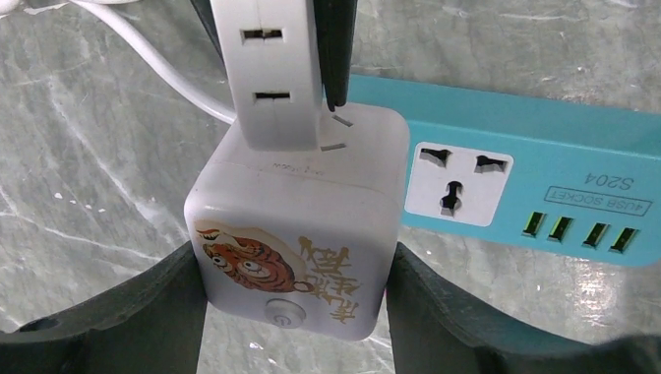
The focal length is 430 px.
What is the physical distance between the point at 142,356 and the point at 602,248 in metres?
0.16

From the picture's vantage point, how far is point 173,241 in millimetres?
233

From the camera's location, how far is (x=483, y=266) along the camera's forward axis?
7.94 inches

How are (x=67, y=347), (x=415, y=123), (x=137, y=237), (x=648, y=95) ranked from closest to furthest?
1. (x=67, y=347)
2. (x=415, y=123)
3. (x=648, y=95)
4. (x=137, y=237)

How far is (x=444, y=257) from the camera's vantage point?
0.20 metres

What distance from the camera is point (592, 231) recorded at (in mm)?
163

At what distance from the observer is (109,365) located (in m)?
0.07

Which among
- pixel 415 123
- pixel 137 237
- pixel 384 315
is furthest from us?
pixel 137 237

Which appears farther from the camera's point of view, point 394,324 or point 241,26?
point 394,324

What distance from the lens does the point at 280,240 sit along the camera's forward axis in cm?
11.1

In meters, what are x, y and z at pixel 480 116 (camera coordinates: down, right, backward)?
(-0.025, 0.053, -0.152)

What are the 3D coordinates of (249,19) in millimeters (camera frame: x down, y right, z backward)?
(-29, -14, -74)

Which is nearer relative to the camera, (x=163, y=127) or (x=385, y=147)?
(x=385, y=147)

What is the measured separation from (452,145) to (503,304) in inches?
3.81

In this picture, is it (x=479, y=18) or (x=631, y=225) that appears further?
(x=479, y=18)

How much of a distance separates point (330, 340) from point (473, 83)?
0.15 meters

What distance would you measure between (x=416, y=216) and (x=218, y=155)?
8.7 cm

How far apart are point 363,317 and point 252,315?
35mm

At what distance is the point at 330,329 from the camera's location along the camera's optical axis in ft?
0.42

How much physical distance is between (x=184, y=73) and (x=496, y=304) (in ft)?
0.63

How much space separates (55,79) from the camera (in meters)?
0.23

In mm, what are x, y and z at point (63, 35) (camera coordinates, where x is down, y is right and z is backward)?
(-80, -142, -222)

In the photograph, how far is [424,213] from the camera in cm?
17.0
